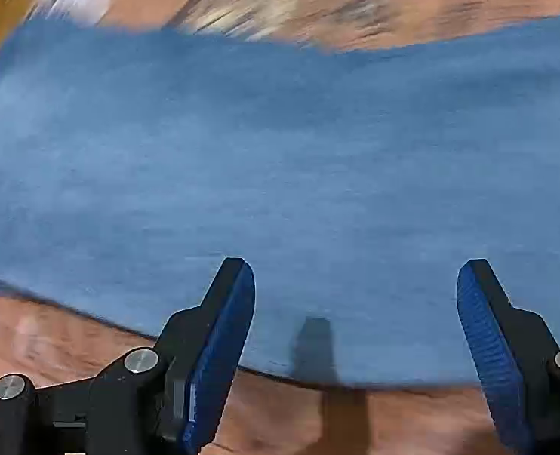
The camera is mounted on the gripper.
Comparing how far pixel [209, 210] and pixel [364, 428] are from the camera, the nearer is pixel [364, 428].
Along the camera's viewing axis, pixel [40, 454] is 6.8cm out.
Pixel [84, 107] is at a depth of 28.5cm.
